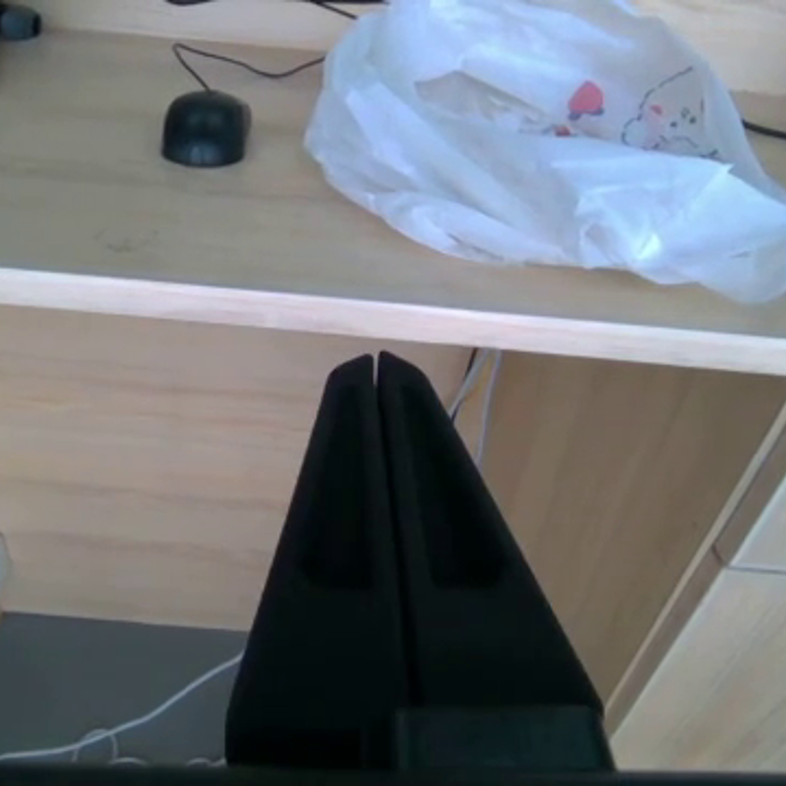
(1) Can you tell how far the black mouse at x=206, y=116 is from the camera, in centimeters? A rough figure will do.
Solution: about 42 centimeters
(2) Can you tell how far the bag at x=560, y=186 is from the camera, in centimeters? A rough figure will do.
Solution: about 27 centimeters
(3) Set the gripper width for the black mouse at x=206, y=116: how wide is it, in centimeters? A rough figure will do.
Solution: about 5 centimeters
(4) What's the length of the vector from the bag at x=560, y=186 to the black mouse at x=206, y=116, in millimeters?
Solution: about 234 millimeters
